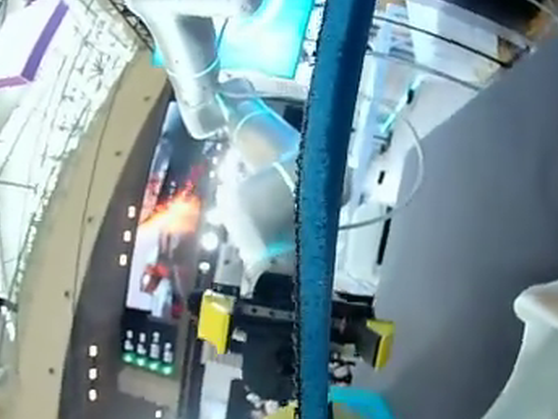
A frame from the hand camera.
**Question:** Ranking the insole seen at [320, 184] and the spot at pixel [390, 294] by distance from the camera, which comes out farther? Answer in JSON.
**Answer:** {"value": "spot at pixel [390, 294]"}

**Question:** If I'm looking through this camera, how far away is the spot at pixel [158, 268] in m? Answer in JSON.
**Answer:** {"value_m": 6.51}

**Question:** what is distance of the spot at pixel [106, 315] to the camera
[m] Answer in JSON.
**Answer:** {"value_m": 6.06}

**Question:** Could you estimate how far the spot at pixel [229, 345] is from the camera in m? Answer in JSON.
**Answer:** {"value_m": 0.19}

